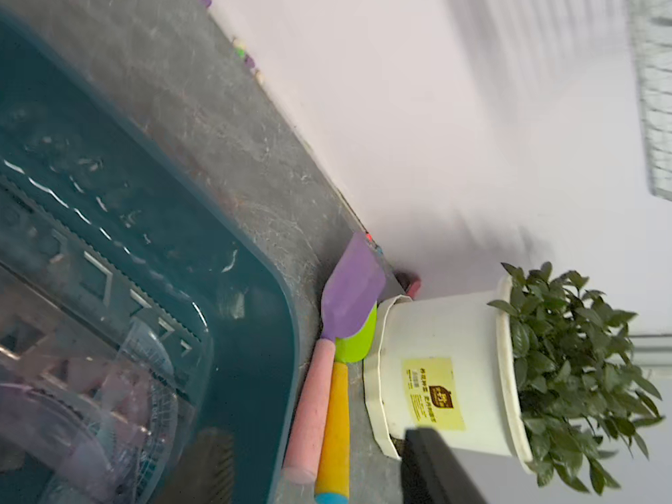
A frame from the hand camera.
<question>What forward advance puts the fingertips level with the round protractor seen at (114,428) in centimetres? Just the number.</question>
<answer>8.8</answer>
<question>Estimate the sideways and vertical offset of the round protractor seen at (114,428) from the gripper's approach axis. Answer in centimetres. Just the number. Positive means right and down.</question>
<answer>(-9.6, 10.8)</answer>
